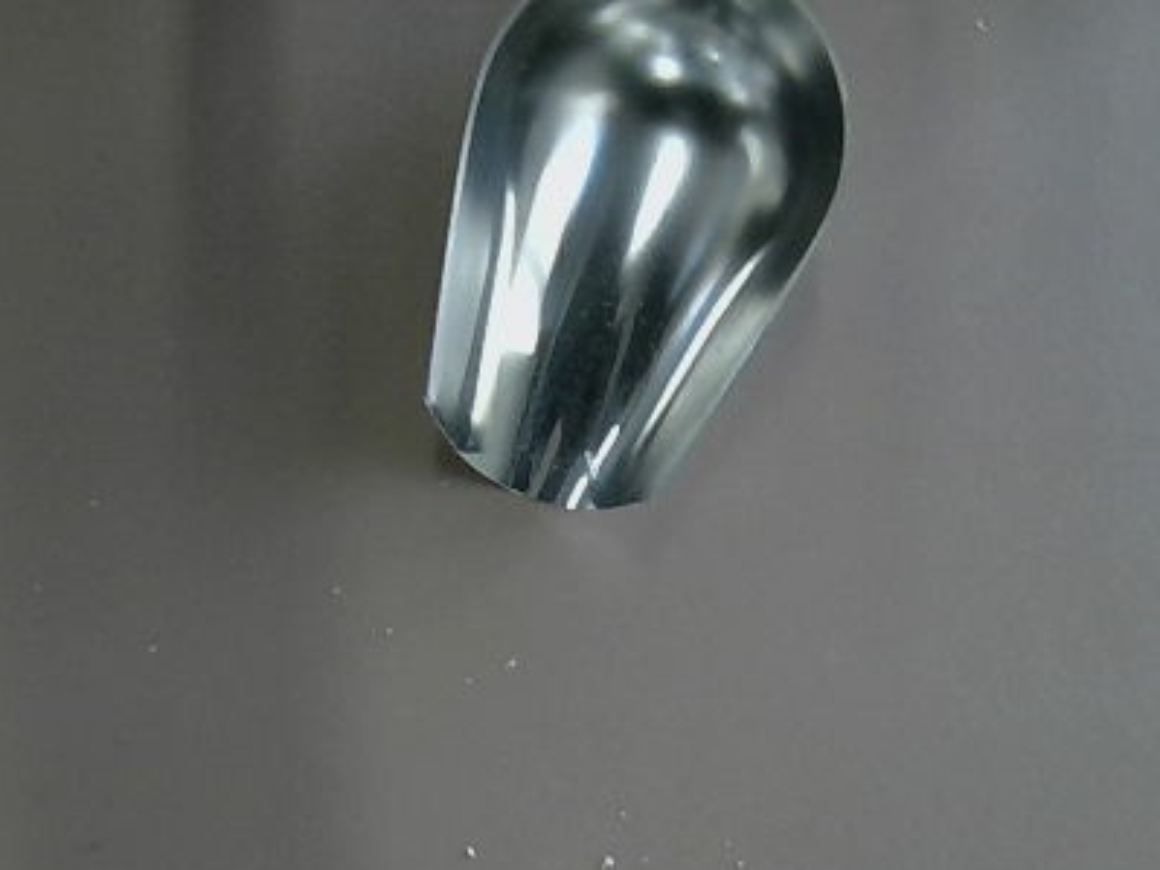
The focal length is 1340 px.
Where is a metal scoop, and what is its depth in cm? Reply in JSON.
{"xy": [652, 144], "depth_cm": 35.8}
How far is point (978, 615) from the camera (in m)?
0.389
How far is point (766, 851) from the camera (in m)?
0.387
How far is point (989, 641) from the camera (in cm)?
38.9
